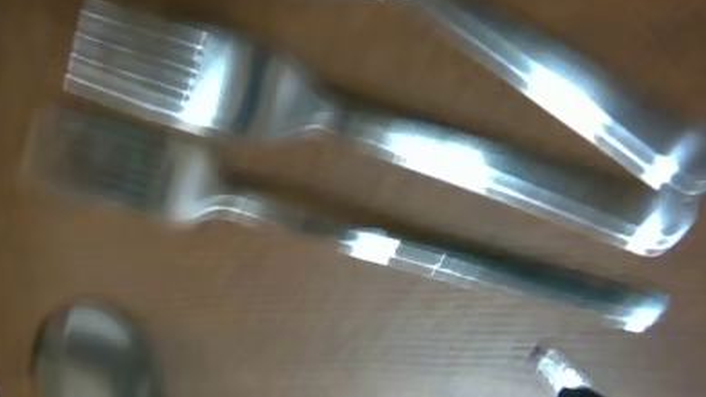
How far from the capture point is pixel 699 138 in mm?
198

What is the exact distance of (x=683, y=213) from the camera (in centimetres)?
20.3

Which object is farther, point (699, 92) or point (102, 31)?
point (699, 92)

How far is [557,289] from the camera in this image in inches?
7.91

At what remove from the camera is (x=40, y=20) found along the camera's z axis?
158 mm

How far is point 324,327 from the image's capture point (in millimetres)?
191

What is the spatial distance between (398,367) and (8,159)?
140 mm

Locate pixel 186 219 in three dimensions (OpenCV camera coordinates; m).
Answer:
(-0.051, 0.006, 0.176)

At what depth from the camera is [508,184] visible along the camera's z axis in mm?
191

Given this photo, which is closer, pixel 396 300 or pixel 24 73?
pixel 24 73

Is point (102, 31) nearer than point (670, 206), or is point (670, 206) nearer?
point (102, 31)

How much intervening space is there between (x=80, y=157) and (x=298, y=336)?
8.9 cm

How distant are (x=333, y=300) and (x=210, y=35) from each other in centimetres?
9.0

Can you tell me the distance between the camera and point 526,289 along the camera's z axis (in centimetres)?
19.9

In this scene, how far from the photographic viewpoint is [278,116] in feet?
0.57

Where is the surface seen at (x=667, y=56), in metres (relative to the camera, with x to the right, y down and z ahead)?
(0.094, -0.043, 0.192)

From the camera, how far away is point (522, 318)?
0.660 ft

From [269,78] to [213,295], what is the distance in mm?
70

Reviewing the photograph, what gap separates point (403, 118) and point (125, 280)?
10.0 centimetres

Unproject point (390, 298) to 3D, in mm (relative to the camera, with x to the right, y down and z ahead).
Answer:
(12, 32, 192)

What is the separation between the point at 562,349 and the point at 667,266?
4.3 cm
